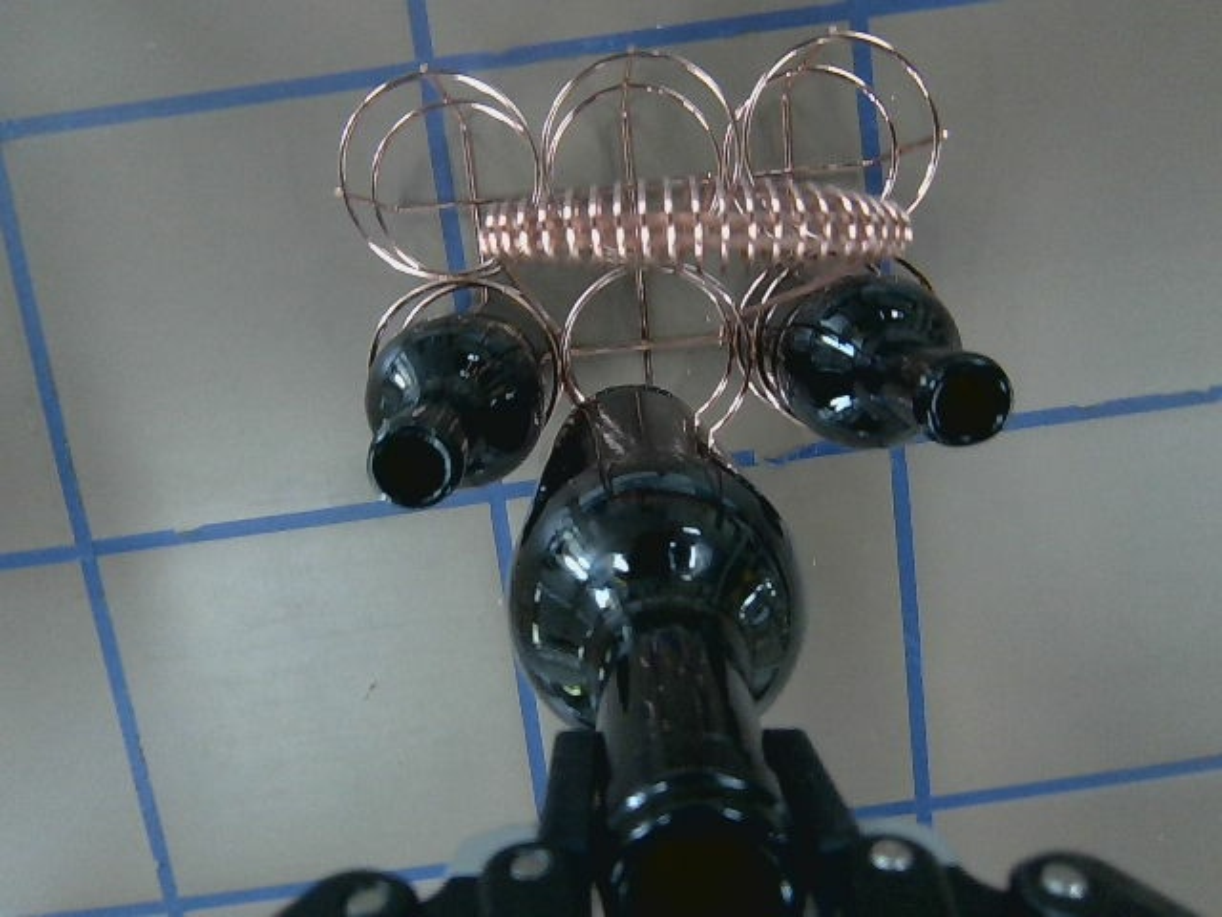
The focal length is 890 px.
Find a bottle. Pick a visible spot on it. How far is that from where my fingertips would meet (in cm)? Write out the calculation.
Where the fingertips would meet: at (680, 778), depth ≈ 16.0 cm
Bottle: at (867, 362), depth ≈ 32.4 cm
Forward = object depth - fingertip depth = 32.4 - 16.0 = 16.4 cm
Right of the fingertips ≈ 8.1 cm
Down from the fingertips ≈ -9.3 cm
Total distance = √(forward² + right² + down²) = √(16.4² + 8.1² + (-9.3)²) = 20.5 cm
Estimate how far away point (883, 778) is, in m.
0.56
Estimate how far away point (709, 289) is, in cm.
50.1
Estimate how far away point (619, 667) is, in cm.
17.9
